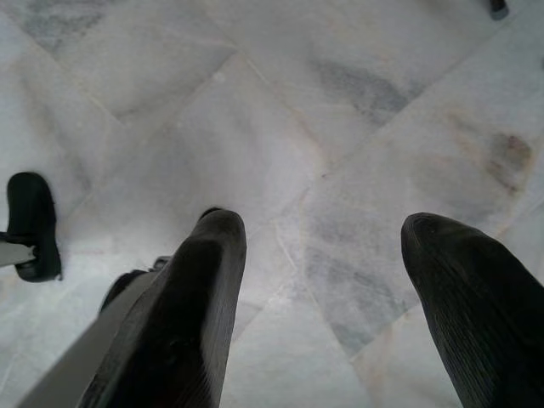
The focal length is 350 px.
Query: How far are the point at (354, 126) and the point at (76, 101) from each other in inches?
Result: 20.0 inches
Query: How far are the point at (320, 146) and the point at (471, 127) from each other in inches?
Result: 11.8 inches
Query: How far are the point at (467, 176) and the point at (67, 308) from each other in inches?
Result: 31.7 inches
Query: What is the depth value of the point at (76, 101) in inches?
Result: 23.8 inches
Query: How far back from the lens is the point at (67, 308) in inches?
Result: 25.0 inches
